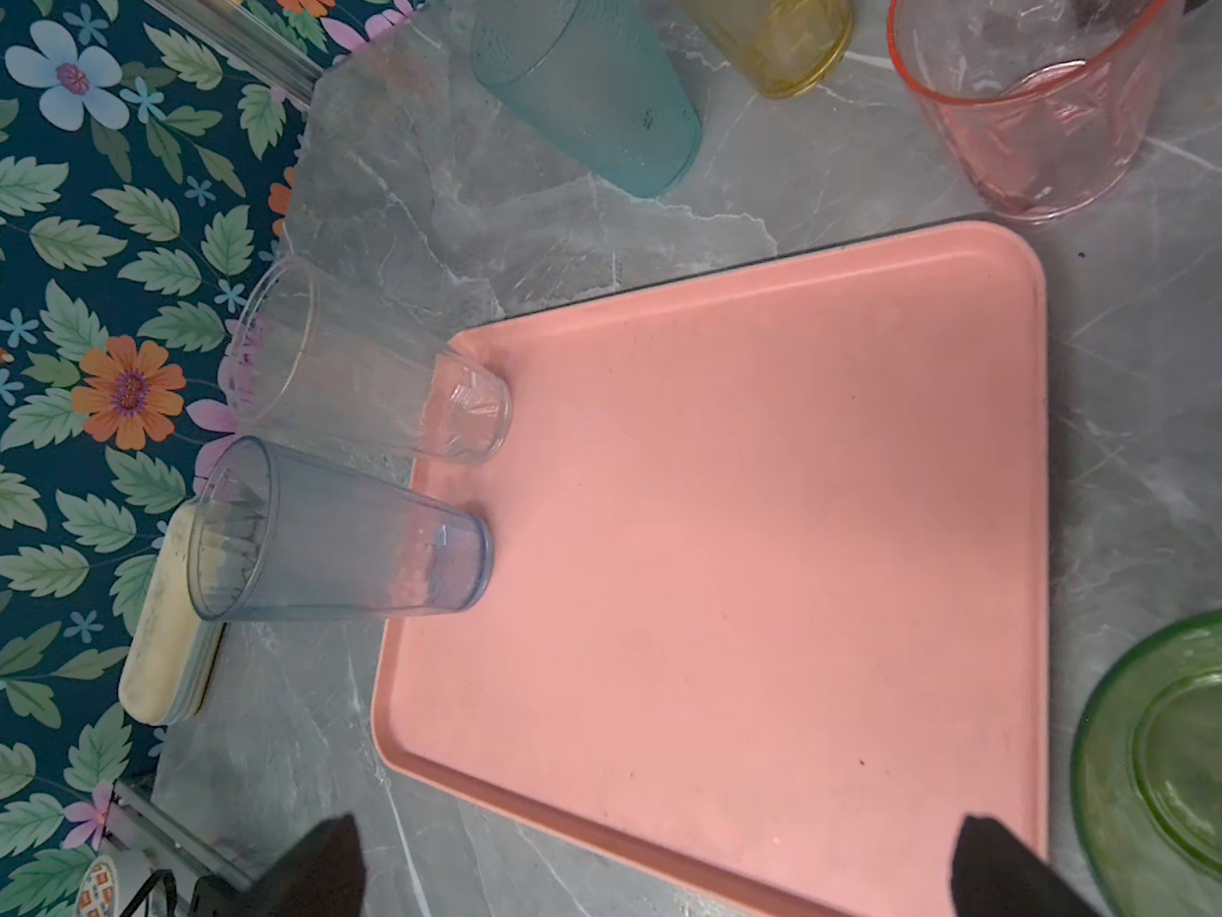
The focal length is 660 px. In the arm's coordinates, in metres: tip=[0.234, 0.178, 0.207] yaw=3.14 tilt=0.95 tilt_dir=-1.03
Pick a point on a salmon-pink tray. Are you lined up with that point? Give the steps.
Salmon-pink tray: at (737, 684)
Spot straight below the gripper: (954, 767)
Offset right in the image ≈ -0.088 m
Offset up in the image ≈ 0.029 m
Image right, in the arm's axes = (cos(yaw), sin(yaw)) = (cos(3.14), sin(3.14)) = (-1.000, 0.002)
Image up, in the arm's axes = (-sin(yaw), cos(yaw)) = (-0.002, -1.000)
Move = offset right × image right + offset up × image up = -0.088 × (-1.000, 0.002) + 0.029 × (-0.002, -1.000) = (0.088, -0.029) m
Target = tip + move = (0.234, 0.178) + (0.088, -0.029) = (0.322, 0.149) m
Length of the move = √(0.088² + (-0.029)²) = 0.093 m
Lined up (within 0.02 m)? 0.093 ≥ 0.02, so no
